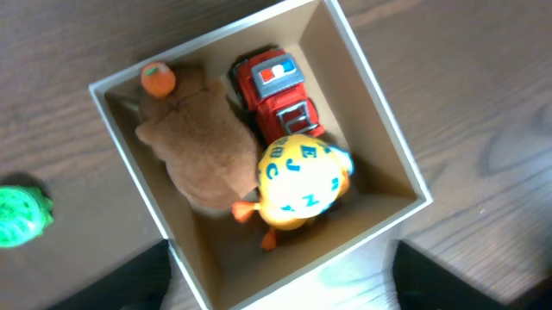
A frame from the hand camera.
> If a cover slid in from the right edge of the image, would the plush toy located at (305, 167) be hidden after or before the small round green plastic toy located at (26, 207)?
before
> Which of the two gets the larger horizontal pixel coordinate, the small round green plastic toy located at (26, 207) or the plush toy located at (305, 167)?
the plush toy
